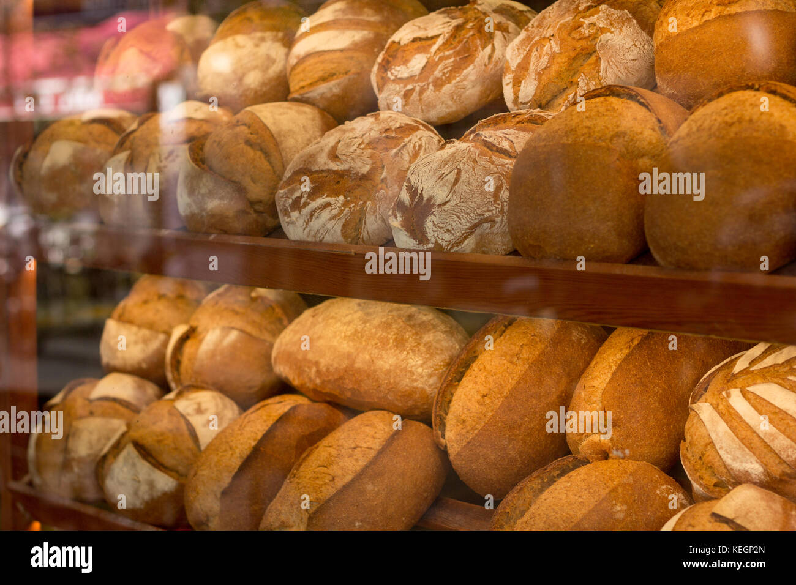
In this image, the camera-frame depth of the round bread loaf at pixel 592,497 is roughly 1.37 metres.
